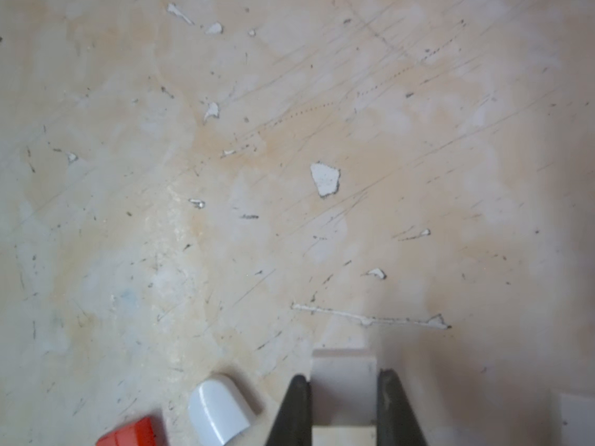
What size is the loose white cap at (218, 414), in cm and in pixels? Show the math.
Actual size ≈ 2.0 cm
Opposite edges: (198, 385), (234, 436)
Apparent size = √((234 - 198)² + (436 - 385)²) = 62 px
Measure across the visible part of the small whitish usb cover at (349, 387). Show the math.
Actual size ≈ 1.7 cm
Opposite edges: (311, 387), (376, 387)
Apparent size = 376 - 311 = 65 px
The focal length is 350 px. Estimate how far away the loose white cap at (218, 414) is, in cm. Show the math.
Depth = focal length × actual size / apparent size = 350 × 2.0 / 62 = 11.3 cm
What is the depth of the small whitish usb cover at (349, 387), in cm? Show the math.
Depth = focal length × actual size / apparent size = 350 × 1.7 / 65 = 9.2 cm
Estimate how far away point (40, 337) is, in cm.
13.8
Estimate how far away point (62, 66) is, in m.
0.158
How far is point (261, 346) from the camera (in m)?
0.132
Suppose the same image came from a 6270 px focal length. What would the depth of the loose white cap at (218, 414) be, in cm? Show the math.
Depth = focal length × actual size / apparent size = 6270 × 2.0 / 62 = 202.3 cm
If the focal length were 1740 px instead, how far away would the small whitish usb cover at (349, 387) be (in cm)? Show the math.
Depth = focal length × actual size / apparent size = 1740 × 1.7 / 65 = 45.5 cm
